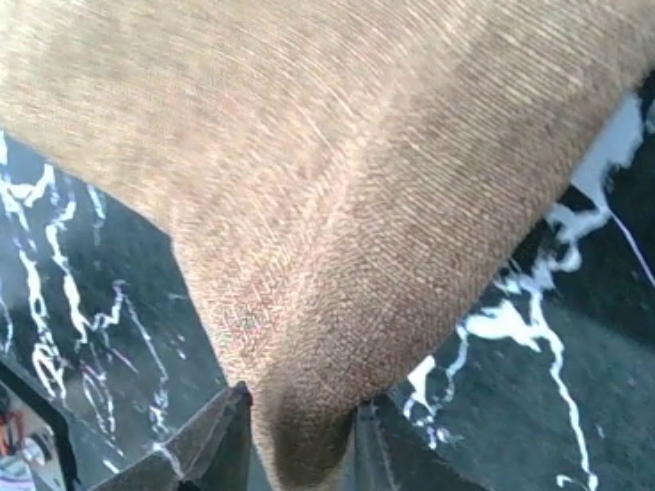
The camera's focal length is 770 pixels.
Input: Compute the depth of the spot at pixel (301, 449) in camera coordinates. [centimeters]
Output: 15.7 centimeters
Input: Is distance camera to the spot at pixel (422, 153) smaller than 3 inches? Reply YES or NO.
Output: NO
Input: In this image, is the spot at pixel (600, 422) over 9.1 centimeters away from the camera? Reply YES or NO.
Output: YES
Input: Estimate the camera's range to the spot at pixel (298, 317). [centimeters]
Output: 15.8 centimeters
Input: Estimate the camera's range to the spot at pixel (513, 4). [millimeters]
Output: 134 millimeters
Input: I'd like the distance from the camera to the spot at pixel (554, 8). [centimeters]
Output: 13.1 centimeters
